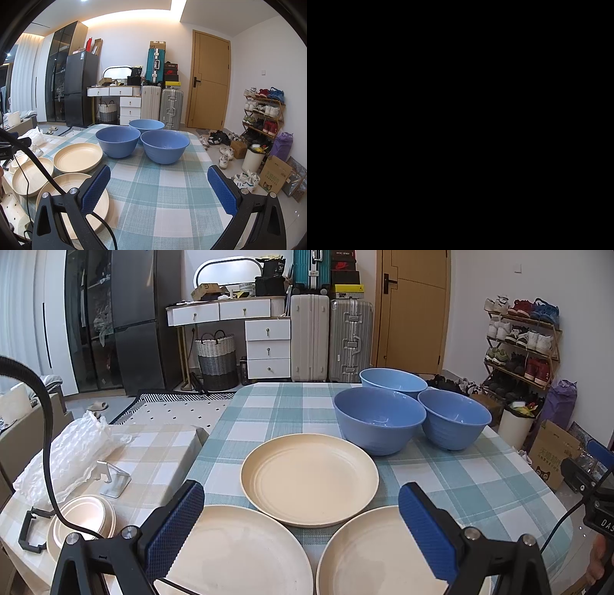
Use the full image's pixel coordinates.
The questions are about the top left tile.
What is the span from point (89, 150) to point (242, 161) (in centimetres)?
153.9

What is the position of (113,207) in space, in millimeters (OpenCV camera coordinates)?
(-93, 154, 196)

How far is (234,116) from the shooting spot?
77.18 inches

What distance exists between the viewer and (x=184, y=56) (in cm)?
186.5

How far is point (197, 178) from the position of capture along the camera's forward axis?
312 mm

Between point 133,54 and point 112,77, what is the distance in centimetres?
58.2

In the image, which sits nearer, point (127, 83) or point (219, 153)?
point (219, 153)

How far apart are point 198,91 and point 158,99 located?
36.73 inches

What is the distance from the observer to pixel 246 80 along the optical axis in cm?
152.0

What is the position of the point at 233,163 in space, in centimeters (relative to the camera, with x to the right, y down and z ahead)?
(85.2, 34.0, 111.5)

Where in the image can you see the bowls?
[165, 145]

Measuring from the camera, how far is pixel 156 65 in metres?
1.54

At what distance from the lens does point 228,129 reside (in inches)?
85.00

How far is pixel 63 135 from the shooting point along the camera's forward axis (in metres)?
1.40

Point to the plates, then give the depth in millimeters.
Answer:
(78,157), 339 millimeters

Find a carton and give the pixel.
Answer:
(274, 175)

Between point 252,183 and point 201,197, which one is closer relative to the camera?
point 201,197

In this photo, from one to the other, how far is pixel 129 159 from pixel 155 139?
123 millimetres

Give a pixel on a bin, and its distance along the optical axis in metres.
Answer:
(252,159), 0.892 metres

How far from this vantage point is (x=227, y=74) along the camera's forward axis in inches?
78.37

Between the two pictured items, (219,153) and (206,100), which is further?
(206,100)
